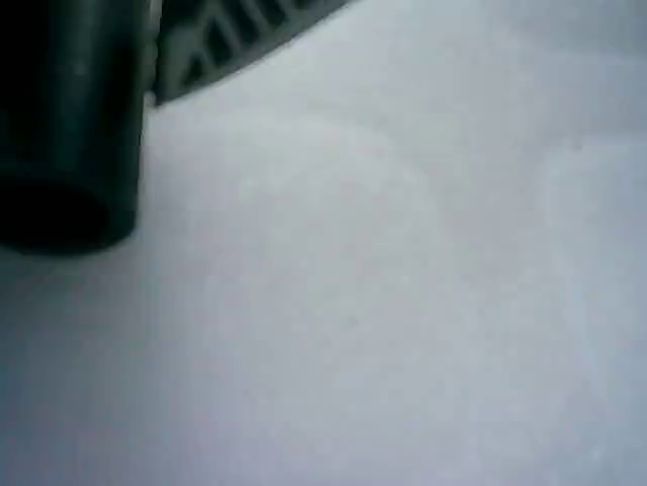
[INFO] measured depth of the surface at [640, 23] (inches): 4.8
